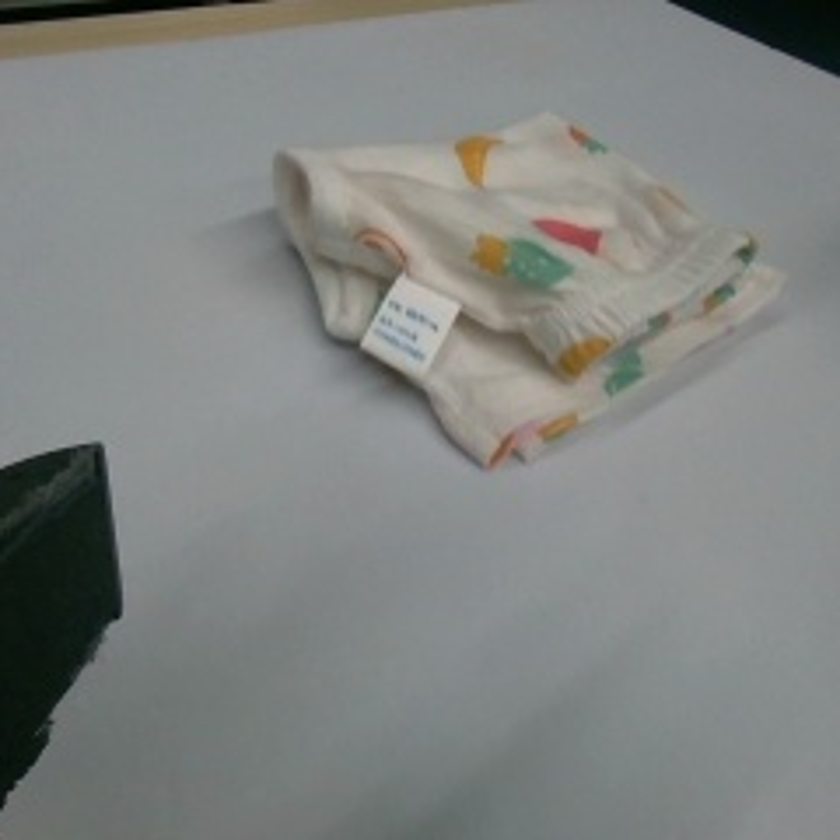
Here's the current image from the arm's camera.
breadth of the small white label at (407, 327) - 2.0cm
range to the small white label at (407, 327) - 22.2cm
